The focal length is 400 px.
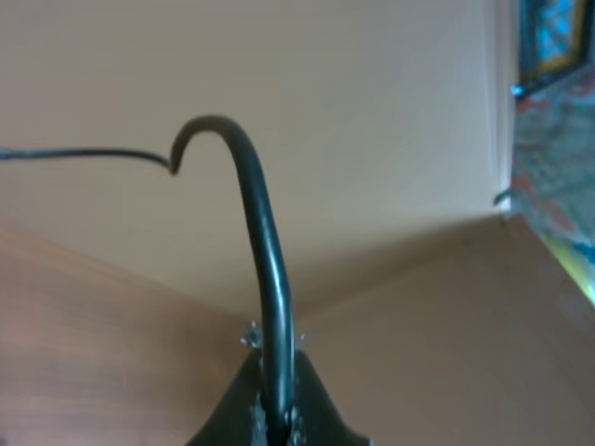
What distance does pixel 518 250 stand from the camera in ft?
3.366

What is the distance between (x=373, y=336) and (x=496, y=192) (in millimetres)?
480

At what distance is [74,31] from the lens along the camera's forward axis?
0.393 m

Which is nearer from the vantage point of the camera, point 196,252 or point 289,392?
point 289,392

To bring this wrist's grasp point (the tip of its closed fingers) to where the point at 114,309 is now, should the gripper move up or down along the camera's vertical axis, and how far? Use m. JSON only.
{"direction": "down", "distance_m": 0.121}

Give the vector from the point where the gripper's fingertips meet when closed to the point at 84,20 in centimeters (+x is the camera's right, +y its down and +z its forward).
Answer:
(-20.6, -23.5, 29.2)

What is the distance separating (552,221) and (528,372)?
5.887 ft

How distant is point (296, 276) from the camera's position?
98.9 centimetres

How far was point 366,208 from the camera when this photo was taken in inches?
32.80

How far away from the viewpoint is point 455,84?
0.622 meters

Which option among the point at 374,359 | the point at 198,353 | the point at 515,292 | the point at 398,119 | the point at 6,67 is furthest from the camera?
the point at 374,359

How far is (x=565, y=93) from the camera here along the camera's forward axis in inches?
103.23

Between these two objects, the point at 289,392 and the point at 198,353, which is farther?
the point at 198,353

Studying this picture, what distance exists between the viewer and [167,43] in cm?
43.2

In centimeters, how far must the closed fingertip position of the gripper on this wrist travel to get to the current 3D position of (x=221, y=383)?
86.8

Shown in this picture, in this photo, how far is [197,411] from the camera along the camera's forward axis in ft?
2.533

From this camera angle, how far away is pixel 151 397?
688 mm

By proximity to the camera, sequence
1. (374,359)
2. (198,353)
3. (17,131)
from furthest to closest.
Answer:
(374,359) → (198,353) → (17,131)

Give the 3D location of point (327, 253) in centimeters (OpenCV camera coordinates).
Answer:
(6.9, 7.1, 94.1)

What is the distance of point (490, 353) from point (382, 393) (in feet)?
0.916

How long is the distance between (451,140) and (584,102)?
244.7 centimetres

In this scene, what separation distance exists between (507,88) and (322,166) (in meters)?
0.325

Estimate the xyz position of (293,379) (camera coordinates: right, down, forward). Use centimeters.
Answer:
(-0.1, 2.9, 7.3)

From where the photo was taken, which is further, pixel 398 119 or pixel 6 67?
pixel 398 119

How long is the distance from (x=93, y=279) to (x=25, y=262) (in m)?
0.124

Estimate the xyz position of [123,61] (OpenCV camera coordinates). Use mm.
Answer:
(-192, -178, 432)

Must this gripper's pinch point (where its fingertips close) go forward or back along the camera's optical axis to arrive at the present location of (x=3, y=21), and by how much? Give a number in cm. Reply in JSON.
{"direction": "forward", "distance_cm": 27.2}
